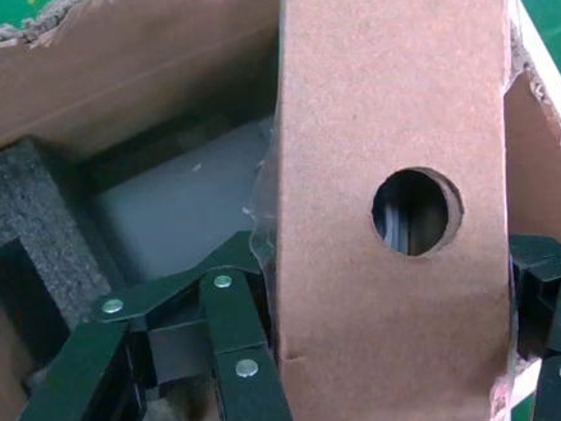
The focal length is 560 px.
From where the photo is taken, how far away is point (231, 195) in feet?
1.845

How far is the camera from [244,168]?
0.563 m

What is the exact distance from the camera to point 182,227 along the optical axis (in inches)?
22.00

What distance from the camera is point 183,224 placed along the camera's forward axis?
0.559 metres

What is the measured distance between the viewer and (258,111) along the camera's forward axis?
0.553 meters

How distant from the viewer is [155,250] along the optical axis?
55.6 cm

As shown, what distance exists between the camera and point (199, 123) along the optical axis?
538 millimetres

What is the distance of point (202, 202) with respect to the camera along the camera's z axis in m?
0.560
